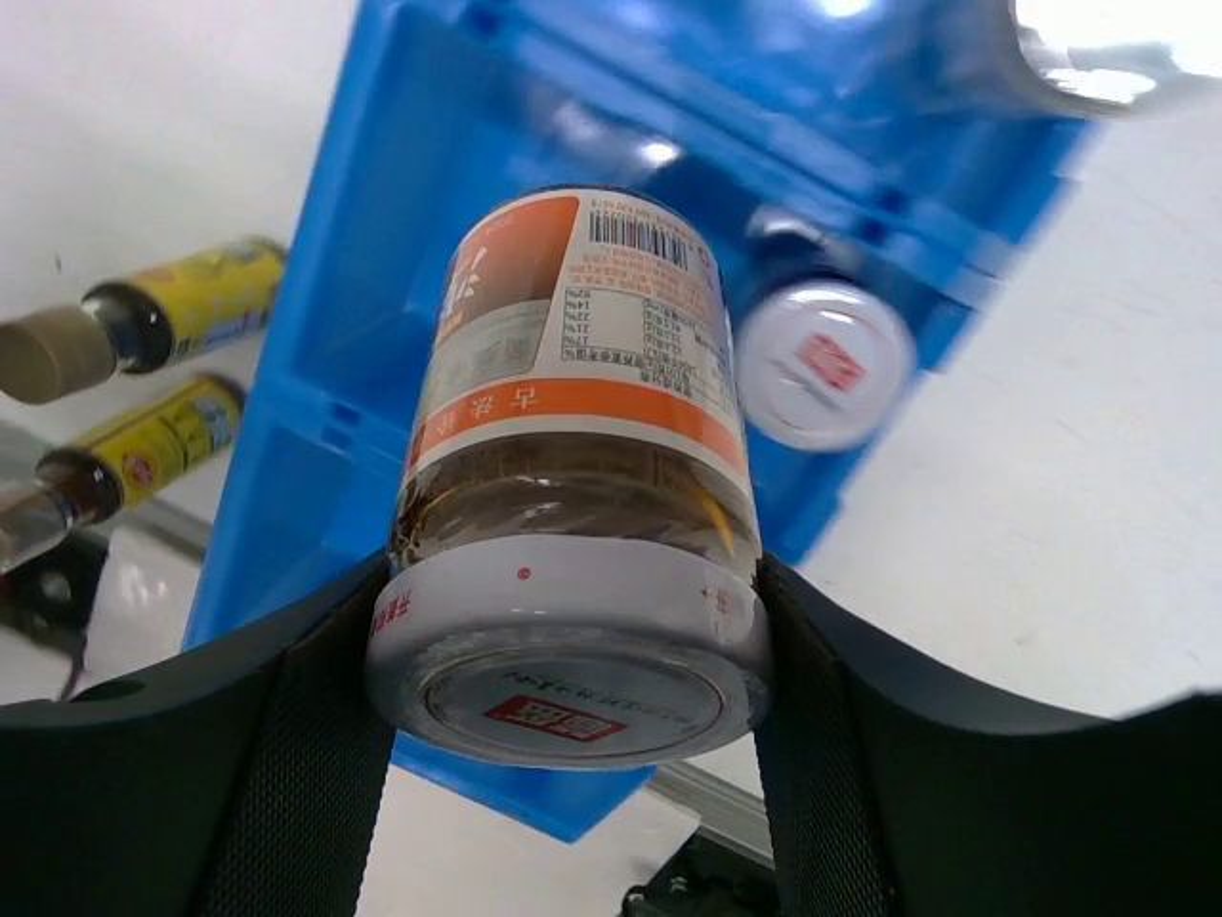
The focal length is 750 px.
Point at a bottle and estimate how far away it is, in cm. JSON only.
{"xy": [159, 316], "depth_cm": 28.1}
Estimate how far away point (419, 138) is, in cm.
28.2
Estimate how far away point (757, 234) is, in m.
0.307
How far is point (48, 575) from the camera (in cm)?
46.5
